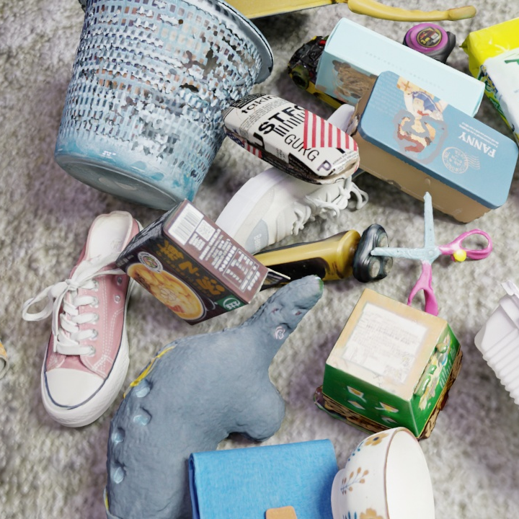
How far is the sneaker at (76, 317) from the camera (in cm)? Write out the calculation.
Edge pixels: (95, 218), (77, 427)
Physical size parallel to the image plane ≈ 21.7 cm
Size in pixels = √((95 − 77)² + (427 − 218)²) = 210 px
Focal length ≈ 660 px
Distance = focal length × physical size ÷ size in pixels = 660 × 21.7 ÷ 210 = 68.2 cm
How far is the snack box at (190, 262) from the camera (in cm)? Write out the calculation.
Edge pixels: (145, 227), (244, 305)
Physical size parallel to the image plane ≈ 12.0 cm
Size in pixels = √((244 − 145)² + (305 − 227)²) = 126 px
Distance = focal length × physical size ÷ size in pixels = 660 × 12.0 ÷ 126 = 62.9 cm
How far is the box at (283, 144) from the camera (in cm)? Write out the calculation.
Edge pixels: (223, 113), (359, 163)
Physical size parallel to the image plane ≈ 14.3 cm
Size in pixels = √((359 − 223)² + (163 − 113)²) = 145 px
Distance = focal length × physical size ÷ size in pixels = 660 × 14.3 ÷ 145 = 65.1 cm
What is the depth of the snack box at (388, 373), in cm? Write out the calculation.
Edge pixels: (414, 307), (364, 429)
Physical size parallel to the image plane ≈ 11.8 cm
Size in pixels = √((414 − 364)² + (429 − 307)²) = 132 px
Distance = focal length × physical size ÷ size in pixels = 660 × 11.8 ÷ 132 = 59.0 cm
